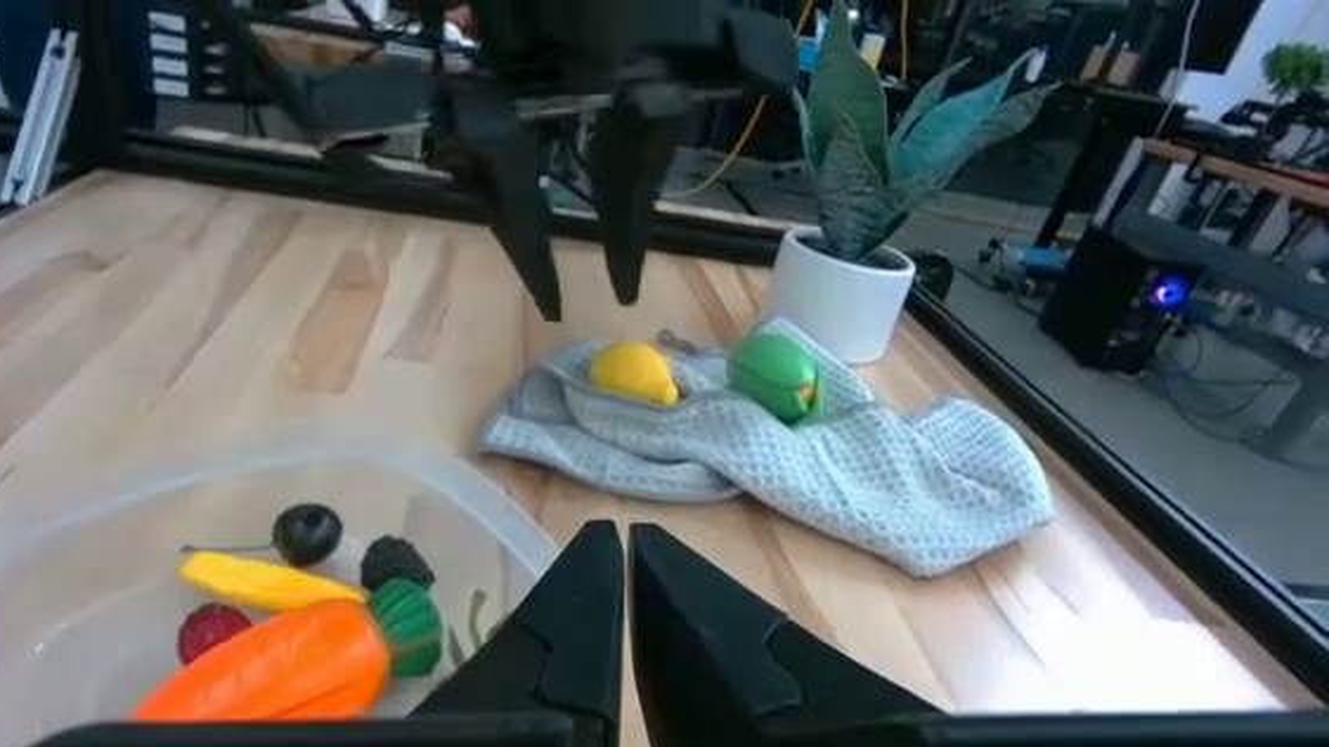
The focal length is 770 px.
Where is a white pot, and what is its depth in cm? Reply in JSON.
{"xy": [838, 296], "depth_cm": 55.0}
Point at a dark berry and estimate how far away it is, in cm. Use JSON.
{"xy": [391, 559], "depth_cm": 27.1}
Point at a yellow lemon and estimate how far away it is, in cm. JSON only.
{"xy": [627, 369], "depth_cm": 41.9}
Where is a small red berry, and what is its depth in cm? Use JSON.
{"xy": [211, 622], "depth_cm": 23.3}
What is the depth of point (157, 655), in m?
0.255
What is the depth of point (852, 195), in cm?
52.5
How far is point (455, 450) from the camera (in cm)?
39.2
